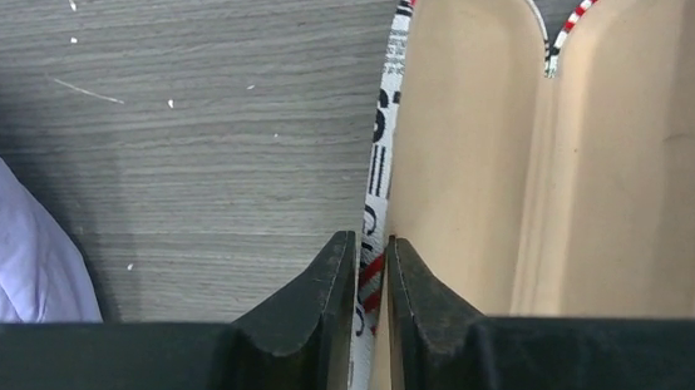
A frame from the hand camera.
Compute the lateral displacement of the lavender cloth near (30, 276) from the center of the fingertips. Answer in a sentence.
The left/right gap between the gripper fingers and the lavender cloth measures 12.3 centimeters left.
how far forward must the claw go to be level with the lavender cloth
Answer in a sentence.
Along where the gripper points, the separation between its tips and the lavender cloth is 0.6 centimeters.
